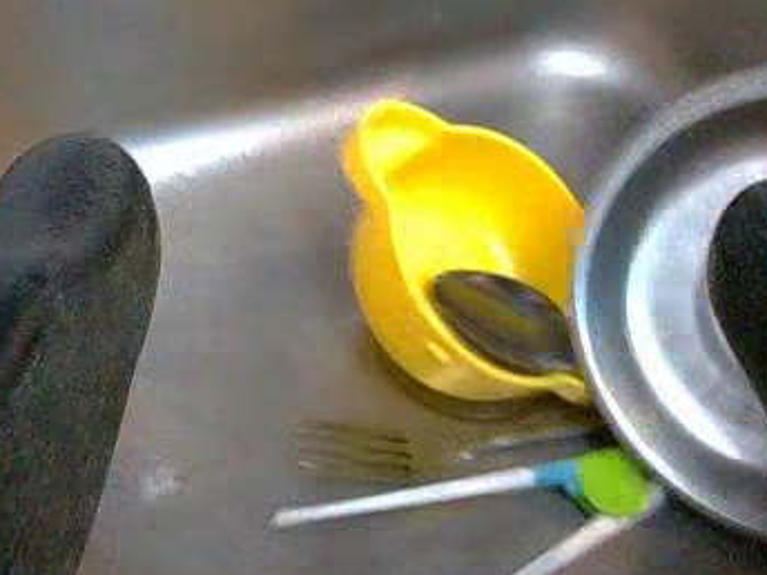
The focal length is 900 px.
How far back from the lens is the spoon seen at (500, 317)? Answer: Approx. 0.351 meters
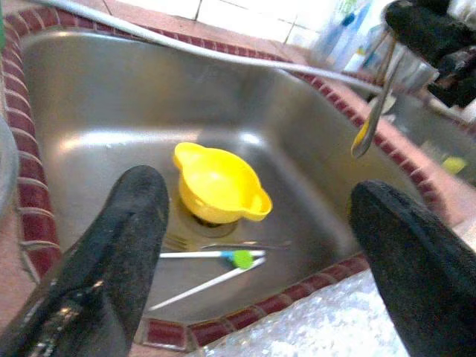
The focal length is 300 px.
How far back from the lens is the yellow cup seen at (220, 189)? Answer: Approx. 0.409 meters
